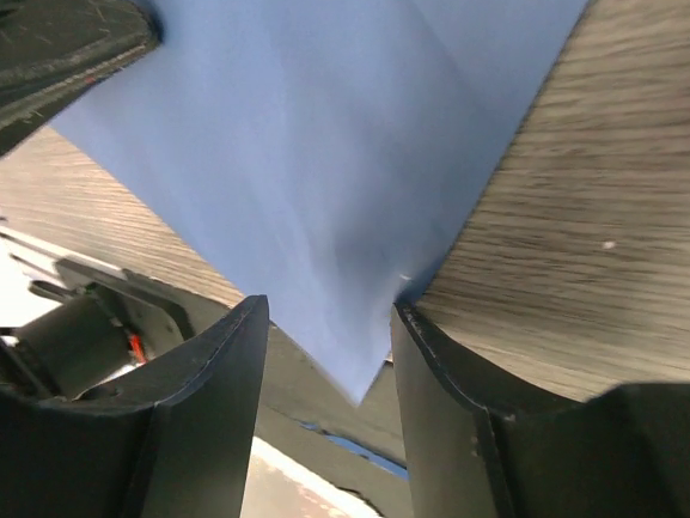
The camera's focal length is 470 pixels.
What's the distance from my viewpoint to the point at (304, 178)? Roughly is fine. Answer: roughly 0.15 m
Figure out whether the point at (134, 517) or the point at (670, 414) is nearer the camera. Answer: the point at (670, 414)
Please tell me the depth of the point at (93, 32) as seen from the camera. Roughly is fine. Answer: roughly 0.15 m
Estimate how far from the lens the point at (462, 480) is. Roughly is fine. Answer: roughly 0.07 m
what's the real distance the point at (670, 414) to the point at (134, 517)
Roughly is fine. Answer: roughly 0.06 m
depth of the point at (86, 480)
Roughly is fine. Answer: roughly 0.05 m
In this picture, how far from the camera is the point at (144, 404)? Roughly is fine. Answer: roughly 0.07 m
